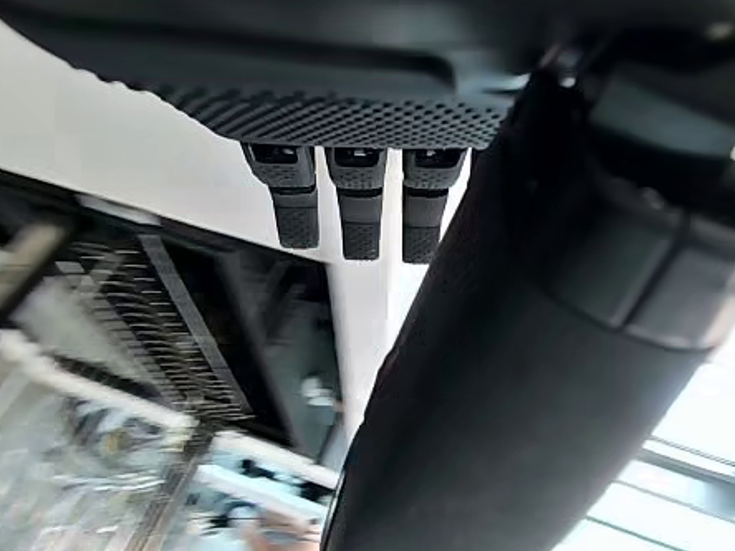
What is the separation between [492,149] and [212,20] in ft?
0.097

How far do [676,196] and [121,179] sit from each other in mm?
409

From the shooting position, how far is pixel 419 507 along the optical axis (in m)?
0.059

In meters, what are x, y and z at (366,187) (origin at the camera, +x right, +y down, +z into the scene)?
(0.000, -0.027, 0.149)

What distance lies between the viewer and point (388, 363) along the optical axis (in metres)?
0.065

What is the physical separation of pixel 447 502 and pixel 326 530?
0.111 ft

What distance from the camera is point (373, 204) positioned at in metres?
0.160

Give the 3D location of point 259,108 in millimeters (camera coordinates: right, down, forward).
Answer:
(-16, -25, 75)

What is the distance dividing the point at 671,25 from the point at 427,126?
0.038 meters

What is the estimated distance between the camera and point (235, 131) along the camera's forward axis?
85 millimetres

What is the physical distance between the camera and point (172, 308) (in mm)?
552

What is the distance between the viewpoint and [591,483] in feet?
0.172

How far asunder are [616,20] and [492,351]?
0.032 metres

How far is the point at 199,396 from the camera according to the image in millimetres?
766

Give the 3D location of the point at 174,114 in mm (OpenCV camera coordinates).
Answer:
(-113, -95, 302)

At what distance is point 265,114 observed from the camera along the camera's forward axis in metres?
0.078

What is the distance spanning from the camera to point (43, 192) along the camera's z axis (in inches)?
17.64

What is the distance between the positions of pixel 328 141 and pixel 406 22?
0.137 feet
